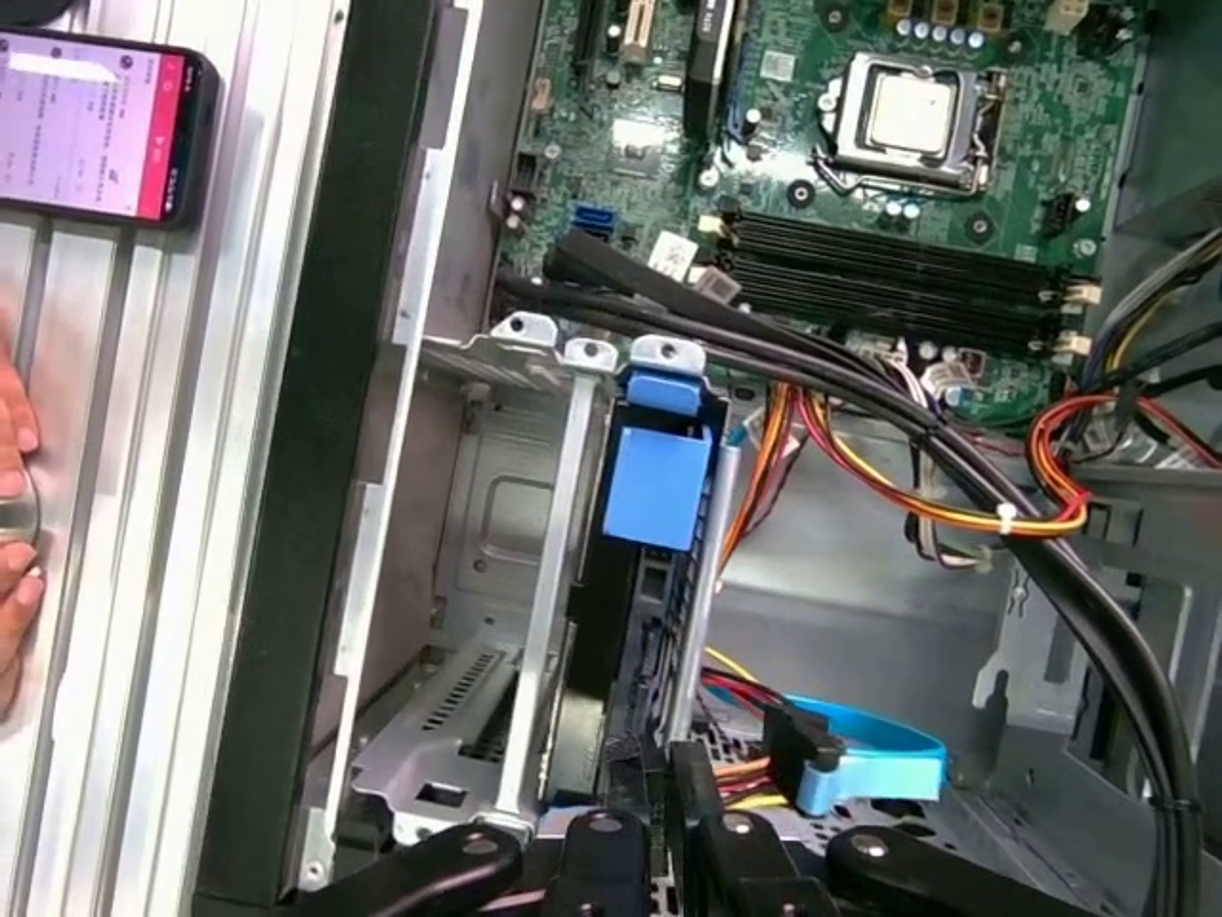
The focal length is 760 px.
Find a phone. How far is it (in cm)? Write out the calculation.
Pixel: (96, 134)
Edge pixels: (88, 218), (112, 38)
Apparent size = sqrt((112 - 88)**2 + (218 - 38)**2) = 182 px
True size ~ 7.9 cm
Distance from the camera = focal length * true size / apparent size = 760 * 7.9 / 182 = 33.0 cm
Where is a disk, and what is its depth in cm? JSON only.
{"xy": [653, 488], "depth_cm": 17.6}
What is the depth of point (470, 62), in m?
0.168
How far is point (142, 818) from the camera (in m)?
0.345
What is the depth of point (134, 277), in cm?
34.3
